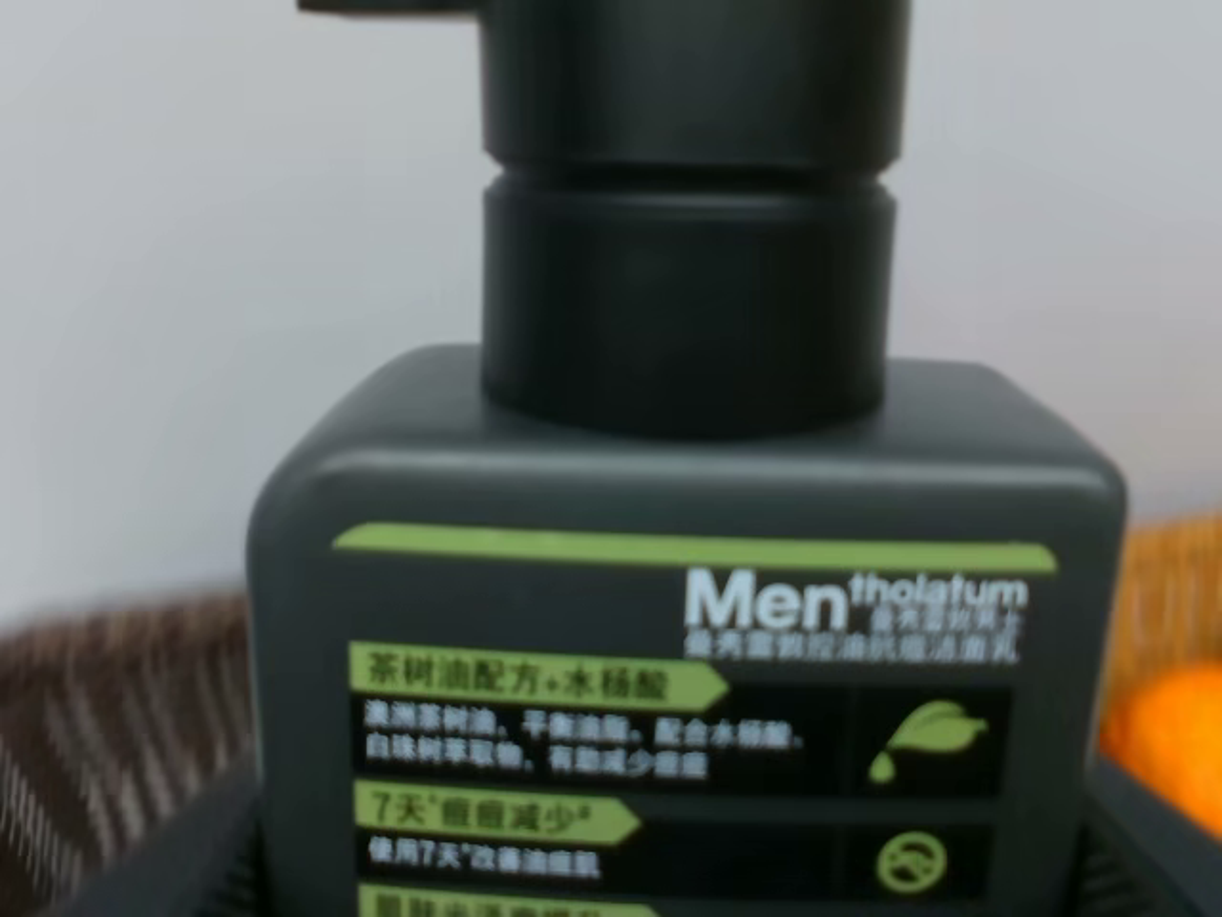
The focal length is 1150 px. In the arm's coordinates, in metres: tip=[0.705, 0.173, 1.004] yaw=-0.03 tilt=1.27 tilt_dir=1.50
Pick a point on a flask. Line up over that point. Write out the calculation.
Flask: pixel (676, 631)
Spot straight below the gripper: (651, 745)
Error right in the picture: about -0.006 m (measured parallel to the ground, though from here the point appears right of the landing spot)
Error up in the picture: about -0.027 m (measured parallel to the ground, though from here the point appears above the landing spot)
Picture right, in the arm's axes = (cos(yaw), sin(yaw)) = (cos(-0.03), sin(-0.03)) = (1.000, -0.030)
Picture up, in the arm's axes = (-sin(yaw), cos(yaw)) = (0.030, 1.000)
Move = error right * picture right + error up * picture up = -0.006 * (1.000, -0.030) + (-0.027) * (0.030, 1.000) = (-0.007, -0.027) m
Target = tip + move = (0.705, 0.173) + (-0.007, -0.027) = (0.698, 0.146) m
Length of the move = sqrt((-0.007)^2 + (-0.027)^2) = 0.028 m
Lined up to begin with (within 0.02 m)? 0.028 >= 0.02, so no
